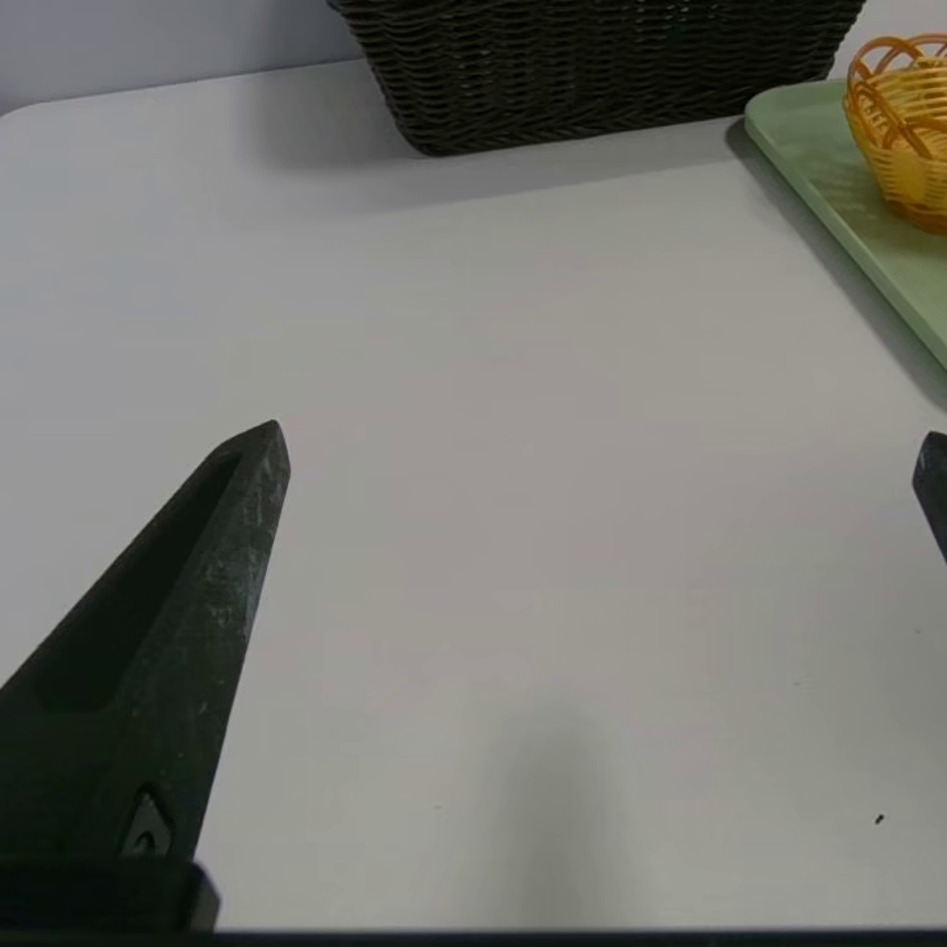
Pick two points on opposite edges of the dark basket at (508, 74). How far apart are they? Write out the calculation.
Actual span ≈ 23.6 cm
Opposite edges: (376, 77), (824, 77)
Span in the image = 824 - 376 = 448 px
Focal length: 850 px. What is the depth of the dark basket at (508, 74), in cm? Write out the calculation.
Depth = focal length × actual span / span in the image = 850 × 23.6 / 448 = 44.8 cm
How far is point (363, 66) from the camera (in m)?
0.54
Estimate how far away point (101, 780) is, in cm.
6.7
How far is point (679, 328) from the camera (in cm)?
33.2
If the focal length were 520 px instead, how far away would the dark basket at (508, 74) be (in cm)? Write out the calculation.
Depth = focal length × actual span / span in the image = 520 × 23.6 / 448 = 27.4 cm
